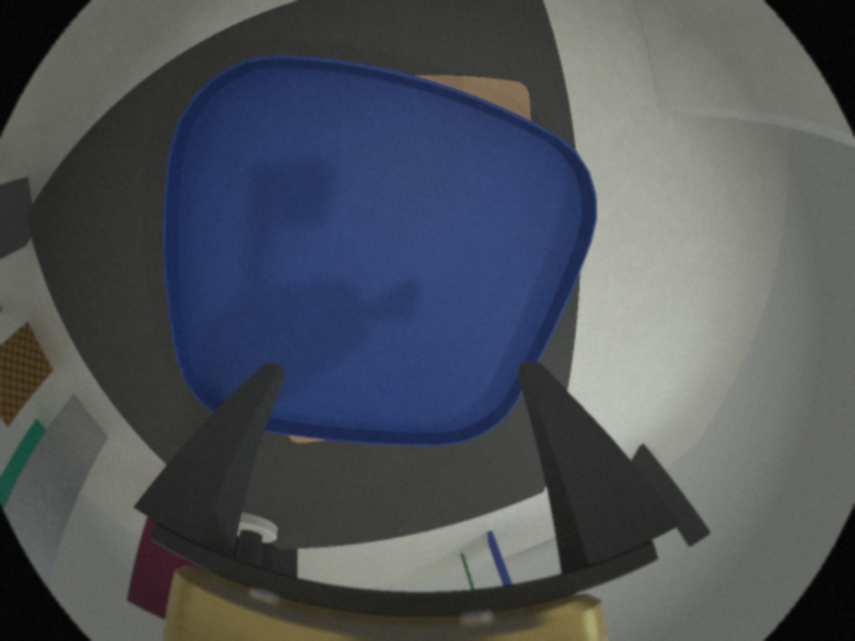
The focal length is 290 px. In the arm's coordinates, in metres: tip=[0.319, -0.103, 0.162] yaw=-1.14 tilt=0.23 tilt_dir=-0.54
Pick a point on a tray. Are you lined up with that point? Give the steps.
Tray: at (368, 247)
Going straight down, the gripper lands at: (379, 267)
Offset right in the picture ≈ -0.006 m
Offset up in the picture ≈ 0.015 m
Picture right, in the arm's axes = (cos(yaw), sin(yaw)) = (cos(-1.14), sin(-1.14)) = (0.418, -0.909)
Picture up, in the arm's axes = (-sin(yaw), cos(yaw)) = (0.909, 0.418)
Move = offset right × picture right + offset up × picture up = -0.006 × (0.418, -0.909) + 0.015 × (0.909, 0.418) = (0.011, 0.012) m
New position = tip + move = (0.319, -0.103) + (0.011, 0.012) = (0.330, -0.091) m
Length of the move = √(0.011² + 0.012²) = 0.016 m
Lined up (within 0.02 m)? 0.016 < 0.02, so yes
